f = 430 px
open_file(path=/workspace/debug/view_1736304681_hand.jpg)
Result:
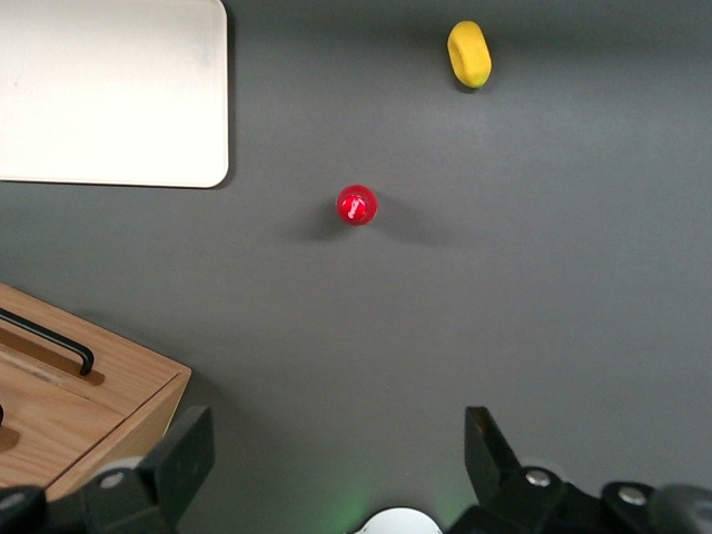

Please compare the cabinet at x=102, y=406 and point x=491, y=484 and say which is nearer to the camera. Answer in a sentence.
The cabinet at x=102, y=406 and point x=491, y=484 differ in depth, and the closer of them is point x=491, y=484.
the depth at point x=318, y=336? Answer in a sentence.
The distance from the camera to point x=318, y=336 is 671 mm.
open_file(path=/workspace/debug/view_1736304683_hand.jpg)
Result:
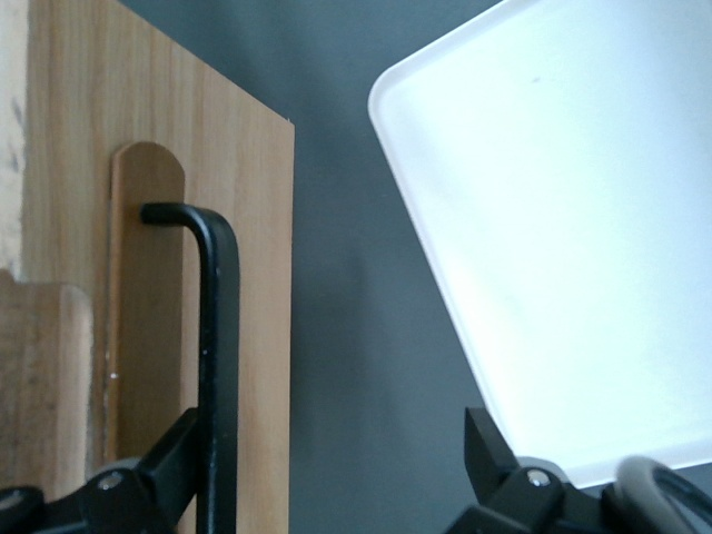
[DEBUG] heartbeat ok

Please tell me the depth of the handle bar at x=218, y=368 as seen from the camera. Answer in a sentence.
Relative to the camera, the handle bar at x=218, y=368 sits at a depth of 129 mm.
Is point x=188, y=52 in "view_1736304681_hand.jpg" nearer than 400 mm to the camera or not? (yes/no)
no
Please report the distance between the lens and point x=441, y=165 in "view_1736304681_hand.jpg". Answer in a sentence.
Relative to the camera, point x=441, y=165 in "view_1736304681_hand.jpg" sits at a depth of 629 mm.
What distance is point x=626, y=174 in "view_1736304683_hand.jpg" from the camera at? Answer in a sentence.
By my estimate, point x=626, y=174 in "view_1736304683_hand.jpg" is 322 mm from the camera.
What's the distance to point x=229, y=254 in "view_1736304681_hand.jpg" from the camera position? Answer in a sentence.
Relative to the camera, point x=229, y=254 in "view_1736304681_hand.jpg" sits at a depth of 651 mm.
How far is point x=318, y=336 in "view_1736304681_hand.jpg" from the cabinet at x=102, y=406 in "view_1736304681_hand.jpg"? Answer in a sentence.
In the real scene, point x=318, y=336 in "view_1736304681_hand.jpg" and the cabinet at x=102, y=406 in "view_1736304681_hand.jpg" are separated by 299 mm, point to point.
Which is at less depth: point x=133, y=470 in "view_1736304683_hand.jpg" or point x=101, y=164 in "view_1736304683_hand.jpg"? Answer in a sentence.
Of point x=133, y=470 in "view_1736304683_hand.jpg" and point x=101, y=164 in "view_1736304683_hand.jpg", nearest the camera position is point x=133, y=470 in "view_1736304683_hand.jpg".
